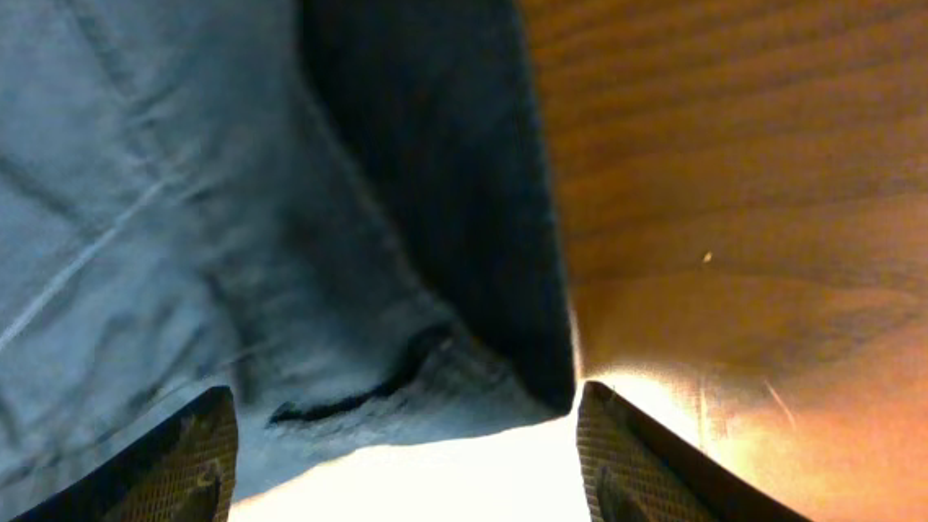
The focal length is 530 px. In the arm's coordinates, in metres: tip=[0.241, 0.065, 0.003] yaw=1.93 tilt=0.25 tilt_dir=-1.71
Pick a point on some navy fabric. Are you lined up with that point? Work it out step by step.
Navy fabric: at (217, 198)
Where the gripper would land: (417, 388)
Error right in the picture ≈ -0.040 m
Error up in the picture ≈ 0.038 m
Picture right, in the arm's axes = (cos(yaw), sin(yaw)) = (cos(1.93), sin(1.93)) = (-0.352, 0.936)
Picture up, in the arm's axes = (-sin(yaw), cos(yaw)) = (-0.936, -0.352)
Move = error right × picture right + error up × picture up = -0.040 × (-0.352, 0.936) + 0.038 × (-0.936, -0.352) = (-0.021, -0.051) m
New position = tip + move = (0.241, 0.065) + (-0.021, -0.051) = (0.220, 0.014) m
Distance to move = √((-0.021)² + (-0.051)²) = 0.055 m
Lined up (within 0.02 m)? 0.055 ≥ 0.02, so no
